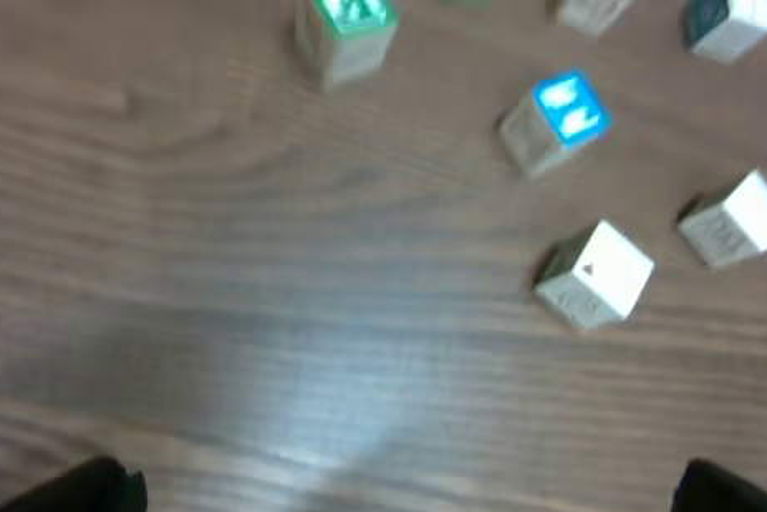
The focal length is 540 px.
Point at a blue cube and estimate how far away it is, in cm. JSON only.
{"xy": [555, 120], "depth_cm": 23.1}
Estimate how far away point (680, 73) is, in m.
0.309
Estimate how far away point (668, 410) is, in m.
0.248
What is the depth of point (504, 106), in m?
0.264
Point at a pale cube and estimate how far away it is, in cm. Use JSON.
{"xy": [597, 274], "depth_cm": 21.7}
